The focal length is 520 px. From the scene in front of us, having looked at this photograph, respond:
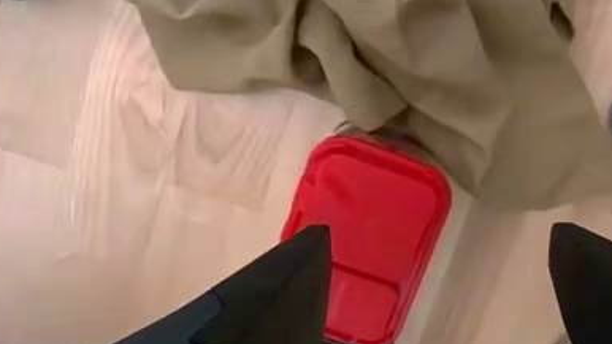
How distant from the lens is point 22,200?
0.263 m

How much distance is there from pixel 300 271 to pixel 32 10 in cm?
21.9

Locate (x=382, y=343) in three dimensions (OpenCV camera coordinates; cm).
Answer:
(2.5, 5.5, 16.5)

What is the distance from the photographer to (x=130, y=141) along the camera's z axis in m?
0.253

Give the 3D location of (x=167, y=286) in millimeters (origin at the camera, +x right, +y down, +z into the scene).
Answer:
(-66, 55, 262)

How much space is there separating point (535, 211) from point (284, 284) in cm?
18.6

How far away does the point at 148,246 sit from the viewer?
0.851 feet

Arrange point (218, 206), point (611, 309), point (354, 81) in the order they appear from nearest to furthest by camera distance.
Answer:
point (611, 309) < point (354, 81) < point (218, 206)

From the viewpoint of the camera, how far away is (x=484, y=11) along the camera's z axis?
0.168 metres

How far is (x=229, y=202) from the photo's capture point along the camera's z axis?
0.252 m

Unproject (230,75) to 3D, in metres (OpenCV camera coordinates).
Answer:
(-0.029, -0.038, 0.209)

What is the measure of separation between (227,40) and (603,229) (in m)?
0.189

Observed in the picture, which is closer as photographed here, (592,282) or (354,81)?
(592,282)

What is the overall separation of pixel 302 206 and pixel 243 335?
0.315 ft

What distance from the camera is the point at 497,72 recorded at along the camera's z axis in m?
0.177

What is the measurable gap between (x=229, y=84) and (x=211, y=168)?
0.163 ft

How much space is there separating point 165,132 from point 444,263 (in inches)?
5.73

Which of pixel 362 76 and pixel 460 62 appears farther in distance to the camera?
pixel 362 76

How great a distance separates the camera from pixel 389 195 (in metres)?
0.156

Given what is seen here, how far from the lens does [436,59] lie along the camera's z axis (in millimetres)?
162

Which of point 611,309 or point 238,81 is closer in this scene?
point 611,309

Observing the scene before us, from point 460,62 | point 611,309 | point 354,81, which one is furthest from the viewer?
point 354,81

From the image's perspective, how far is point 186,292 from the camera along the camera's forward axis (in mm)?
261
